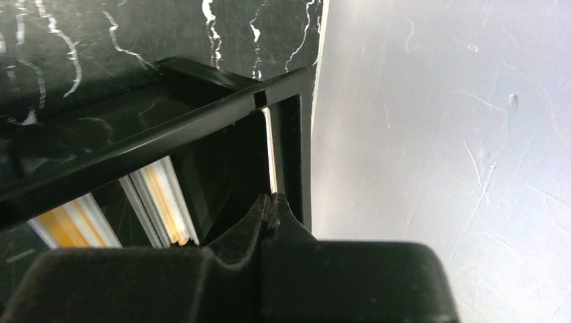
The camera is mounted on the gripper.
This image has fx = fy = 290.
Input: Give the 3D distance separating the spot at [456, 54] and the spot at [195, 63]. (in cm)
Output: I get 19.7 centimeters.
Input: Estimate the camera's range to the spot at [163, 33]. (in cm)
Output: Close to 15.8 centimeters.
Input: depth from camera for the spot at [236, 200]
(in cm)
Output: 22.5 centimeters.
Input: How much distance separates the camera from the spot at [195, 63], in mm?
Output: The spot at [195, 63] sits about 168 millimeters away.
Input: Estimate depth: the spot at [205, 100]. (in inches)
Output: 5.7 inches, roughly.
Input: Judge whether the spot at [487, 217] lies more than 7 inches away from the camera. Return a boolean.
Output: true
